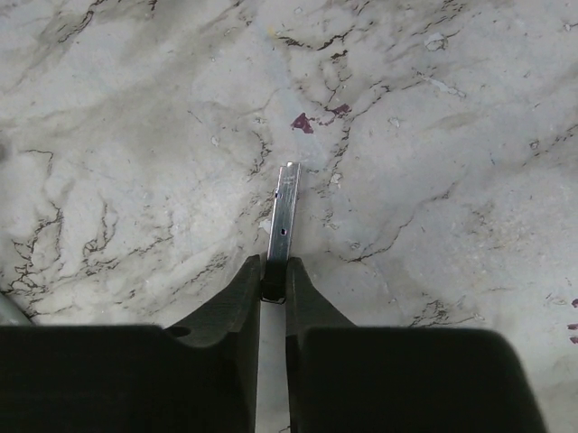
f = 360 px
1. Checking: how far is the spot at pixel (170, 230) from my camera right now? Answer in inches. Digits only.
6.3
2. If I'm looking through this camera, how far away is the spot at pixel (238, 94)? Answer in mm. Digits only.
152
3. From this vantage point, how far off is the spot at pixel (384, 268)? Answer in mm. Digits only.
149
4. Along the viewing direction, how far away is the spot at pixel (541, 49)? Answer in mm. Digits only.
136
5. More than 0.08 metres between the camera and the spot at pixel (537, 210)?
yes
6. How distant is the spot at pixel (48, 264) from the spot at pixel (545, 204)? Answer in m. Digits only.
0.221
